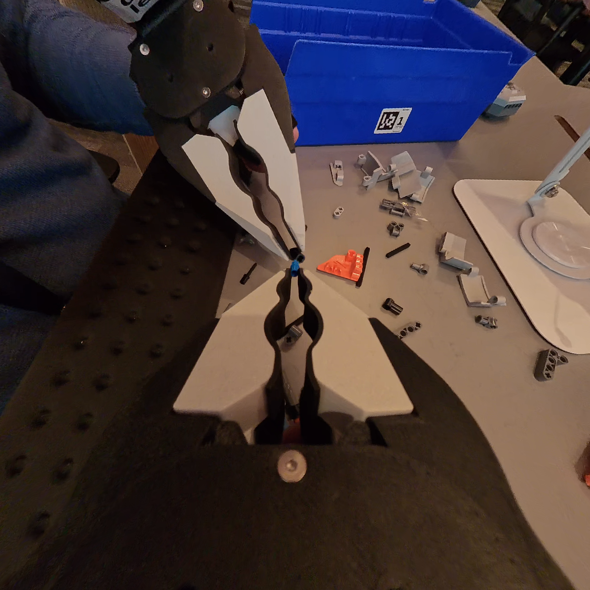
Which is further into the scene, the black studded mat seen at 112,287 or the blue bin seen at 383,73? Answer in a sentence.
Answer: Looking at the black studded mat seen at 112,287 and the blue bin seen at 383,73, the one further back is the blue bin.
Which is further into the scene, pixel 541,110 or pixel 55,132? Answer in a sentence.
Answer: Looking at pixel 541,110 and pixel 55,132, the one further back is pixel 541,110.
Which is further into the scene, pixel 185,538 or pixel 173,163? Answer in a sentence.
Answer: Looking at pixel 185,538 and pixel 173,163, the one further back is pixel 173,163.
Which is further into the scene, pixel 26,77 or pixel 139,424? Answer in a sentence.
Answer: Looking at pixel 26,77 and pixel 139,424, the one further back is pixel 26,77.
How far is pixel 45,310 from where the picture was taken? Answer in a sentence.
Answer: Looking through the camera, pixel 45,310 is about 17.8 centimetres away.
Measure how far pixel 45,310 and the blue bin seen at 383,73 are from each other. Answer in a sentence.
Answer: Measured point to point, pixel 45,310 and the blue bin seen at 383,73 are 37.1 centimetres apart.
